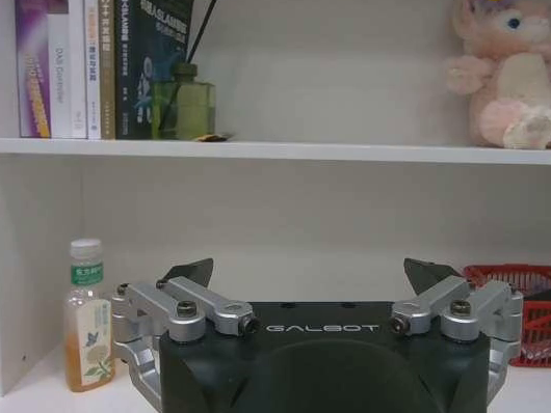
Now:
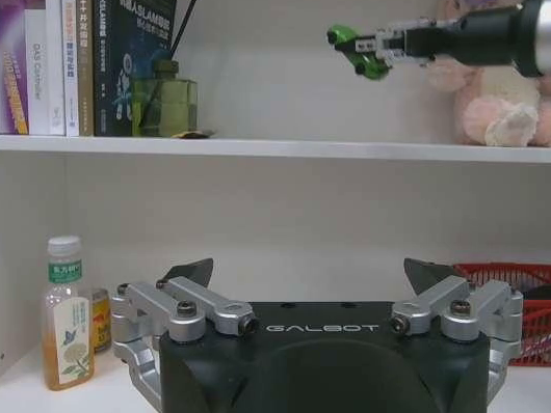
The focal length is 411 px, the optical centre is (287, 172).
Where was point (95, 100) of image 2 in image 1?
[117, 103]
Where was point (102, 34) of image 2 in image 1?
[124, 38]
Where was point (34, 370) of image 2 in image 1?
[57, 372]
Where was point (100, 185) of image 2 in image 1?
[116, 187]
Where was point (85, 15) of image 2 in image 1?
[108, 19]
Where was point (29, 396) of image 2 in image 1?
[52, 398]
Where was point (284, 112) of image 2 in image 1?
[299, 115]
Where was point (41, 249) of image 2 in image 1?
[63, 252]
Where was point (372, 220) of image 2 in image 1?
[387, 222]
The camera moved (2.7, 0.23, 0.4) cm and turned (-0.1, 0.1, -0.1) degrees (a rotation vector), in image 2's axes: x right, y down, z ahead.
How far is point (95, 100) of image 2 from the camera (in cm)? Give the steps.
Match in image 1: (117, 103)
Lens distortion: small
Corrected for the turn = (117, 103) rotated by (0.1, -0.1, 0.1) degrees = (116, 102)
Parallax in x = 116 - 95 = 21 px
Pixels from centre = 116 - 287 = -171 px
Depth = (focal length × move right - pixels from centre × move ahead) / parallax = (411 × 2.7 - (-171) × 0.4) / 21 = (1109.7 - (-68.4)) / 21 = 1178.1 / 21 = 56.1 cm
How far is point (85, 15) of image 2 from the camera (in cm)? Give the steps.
Match in image 1: (108, 19)
Lens distortion: small
Corrected for the turn = (108, 19) rotated by (0.1, -0.1, 0.1) degrees = (107, 18)
Parallax in x = 107 - 85 = 22 px
Pixels from centre = 107 - 287 = -180 px
Depth = (focal length × move right - pixels from centre × move ahead) / parallax = (411 × 2.7 - (-180) × 0.4) / 22 = (1109.7 - (-72)) / 22 = 1181.7 / 22 = 53.7 cm
